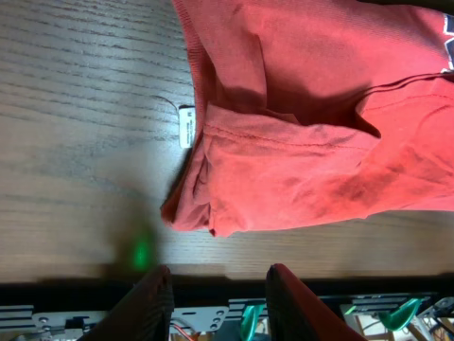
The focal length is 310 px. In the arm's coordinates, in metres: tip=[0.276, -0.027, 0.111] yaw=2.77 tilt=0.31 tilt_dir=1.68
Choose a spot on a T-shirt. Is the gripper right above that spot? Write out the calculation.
T-shirt: pixel (357, 94)
Where the gripper would land: (189, 91)
Gap right in the picture ~ 0.101 m
Gap up in the picture ~ 0.001 m
Picture right, in the arm's axes = (cos(yaw), sin(yaw)) = (cos(2.77), sin(2.77)) = (-0.932, 0.363)
Picture up, in the arm's axes = (-sin(yaw), cos(yaw)) = (-0.363, -0.932)
Move = gap right * picture right + gap up * picture up = 0.101 * (-0.932, 0.363) + 0.001 * (-0.363, -0.932) = (-0.094, 0.036) m
Target = tip + move = (0.276, -0.027) + (-0.094, 0.036) = (0.182, 0.009) m
Length of the move = sqrt((-0.094)**2 + 0.036**2) = 0.101 m
Lined up (within 0.02 m)? 0.101 >= 0.02, so no
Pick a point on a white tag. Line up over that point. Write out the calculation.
White tag: pixel (186, 113)
Where the gripper would land: (189, 91)
Gap right in the picture ~ -0.003 m
Gap up in the picture ~ -0.015 m
Picture right, in the arm's axes = (cos(yaw), sin(yaw)) = (cos(2.77), sin(2.77)) = (-0.932, 0.363)
Picture up, in the arm's axes = (-sin(yaw), cos(yaw)) = (-0.363, -0.932)
Move = gap right * picture right + gap up * picture up = -0.003 * (-0.932, 0.363) + (-0.015) * (-0.363, -0.932) = (0.008, 0.013) m
Target = tip + move = (0.276, -0.027) + (0.008, 0.013) = (0.284, -0.014) m
Length of the move = sqrt(0.008**2 + 0.013**2) = 0.015 m
Lined up already (within 0.02 m)? 0.015 < 0.02, so yes
